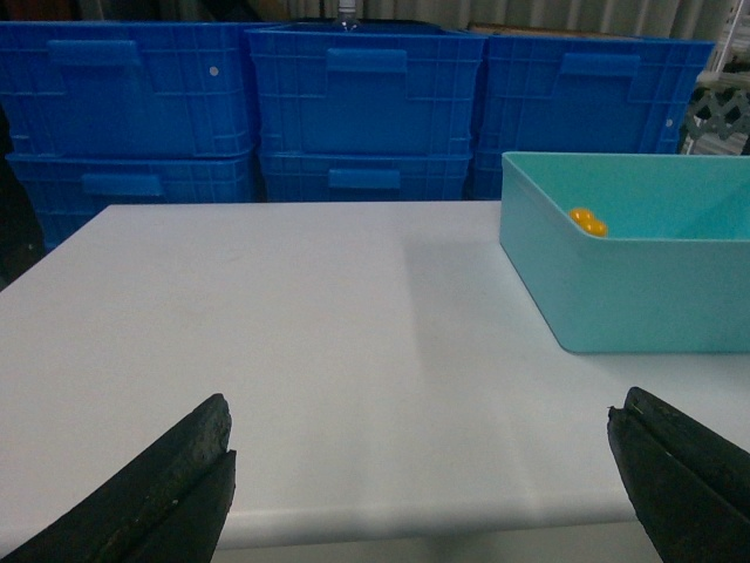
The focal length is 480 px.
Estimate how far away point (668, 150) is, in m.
0.710
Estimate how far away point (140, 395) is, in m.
0.322
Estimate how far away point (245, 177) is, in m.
0.665
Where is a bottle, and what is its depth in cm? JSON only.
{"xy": [347, 20], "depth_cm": 85.3}
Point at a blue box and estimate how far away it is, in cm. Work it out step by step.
Location: (381, 88)
Endpoints: (258, 89), (474, 89)
Apparent size = 474 − 258 = 216 px
True size ≈ 28.6 cm
Distance = focal length × true size / apparent size = 480 × 28.6 / 216 = 63.6 cm
